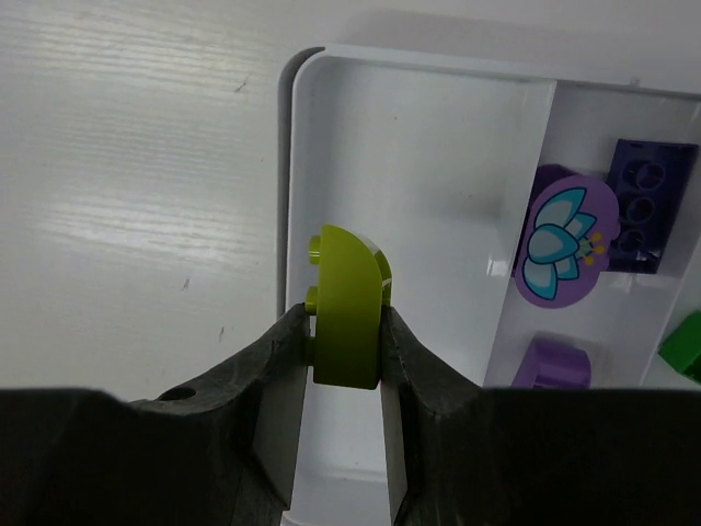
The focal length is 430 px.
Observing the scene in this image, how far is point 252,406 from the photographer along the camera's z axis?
0.070 metres

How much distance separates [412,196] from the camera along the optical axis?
0.721 feet

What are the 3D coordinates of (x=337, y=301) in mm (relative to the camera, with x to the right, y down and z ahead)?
(-7, 13, 134)

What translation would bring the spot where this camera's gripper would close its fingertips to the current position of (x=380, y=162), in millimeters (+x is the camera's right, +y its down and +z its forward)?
(16, -67, 65)

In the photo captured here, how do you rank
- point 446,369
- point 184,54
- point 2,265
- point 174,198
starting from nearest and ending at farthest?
1. point 446,369
2. point 184,54
3. point 174,198
4. point 2,265

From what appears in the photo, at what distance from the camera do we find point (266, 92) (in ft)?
0.676

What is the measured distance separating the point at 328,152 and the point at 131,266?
0.132m

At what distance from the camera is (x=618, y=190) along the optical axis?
0.202 metres

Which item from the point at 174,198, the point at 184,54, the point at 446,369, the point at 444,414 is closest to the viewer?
the point at 444,414

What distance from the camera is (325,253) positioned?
13.4 cm

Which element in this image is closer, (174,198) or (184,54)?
(184,54)

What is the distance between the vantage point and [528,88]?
0.196m

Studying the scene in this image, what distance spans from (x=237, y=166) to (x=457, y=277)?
13.0 centimetres

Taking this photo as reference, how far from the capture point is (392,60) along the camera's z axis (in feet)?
0.555

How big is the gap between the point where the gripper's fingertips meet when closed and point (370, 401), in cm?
13.9

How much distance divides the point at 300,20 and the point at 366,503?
281 millimetres

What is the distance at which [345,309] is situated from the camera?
0.134m

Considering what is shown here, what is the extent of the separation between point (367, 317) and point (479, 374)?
14.5cm

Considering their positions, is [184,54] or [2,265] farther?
[2,265]

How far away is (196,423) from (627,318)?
0.246 meters

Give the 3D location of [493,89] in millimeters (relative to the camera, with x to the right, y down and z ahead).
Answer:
(62, -80, 199)

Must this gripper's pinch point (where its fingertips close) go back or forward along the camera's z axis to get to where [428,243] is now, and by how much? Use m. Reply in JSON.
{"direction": "forward", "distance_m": 0.079}

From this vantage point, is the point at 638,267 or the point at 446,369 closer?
the point at 446,369

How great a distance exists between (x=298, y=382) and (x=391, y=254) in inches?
4.89

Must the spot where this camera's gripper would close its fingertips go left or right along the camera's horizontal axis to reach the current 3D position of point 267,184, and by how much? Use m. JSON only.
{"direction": "left", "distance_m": 0.042}

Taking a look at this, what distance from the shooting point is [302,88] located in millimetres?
194

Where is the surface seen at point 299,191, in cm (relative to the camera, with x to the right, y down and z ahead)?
(-3.0, -3.5, 21.5)
